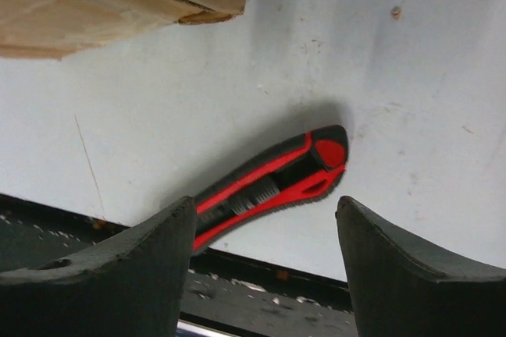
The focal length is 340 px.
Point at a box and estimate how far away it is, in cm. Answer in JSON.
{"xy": [3, 16], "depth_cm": 12.3}
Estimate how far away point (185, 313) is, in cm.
25.5
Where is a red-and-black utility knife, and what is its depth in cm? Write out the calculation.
Location: (288, 176)
Opposite edges: (254, 157), (277, 209)
Size in pixels = √((277 − 254)² + (209 − 157)²) = 57 px
Actual size ≈ 3.3 cm
Distance = focal length × actual size ÷ size in pixels = 340 × 3.3 ÷ 57 = 19.7 cm
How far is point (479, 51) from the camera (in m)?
0.173
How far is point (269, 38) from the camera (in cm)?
19.0
